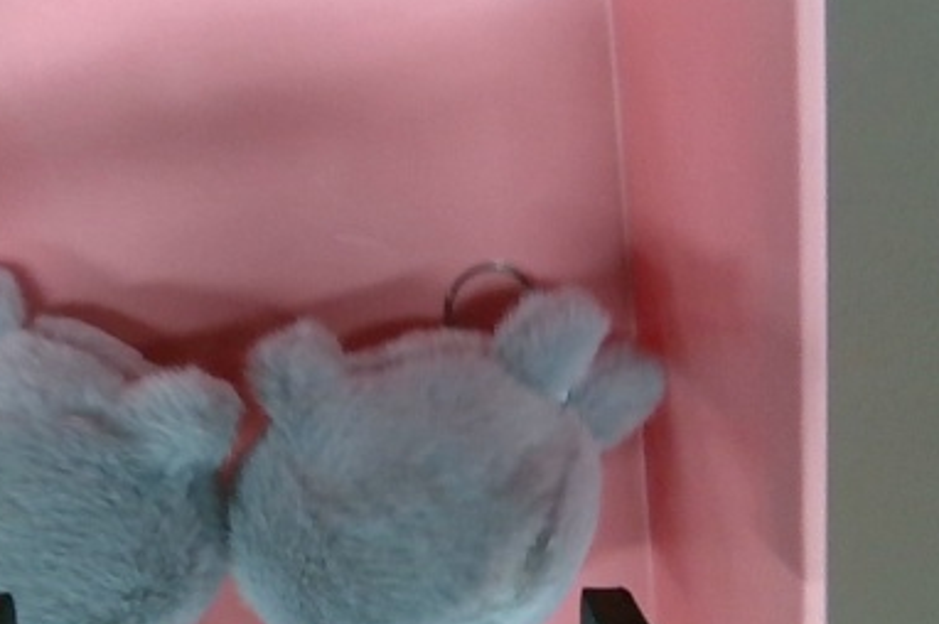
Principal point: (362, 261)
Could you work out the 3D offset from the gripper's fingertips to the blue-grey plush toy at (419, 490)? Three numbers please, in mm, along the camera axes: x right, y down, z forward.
(23, -10, 43)
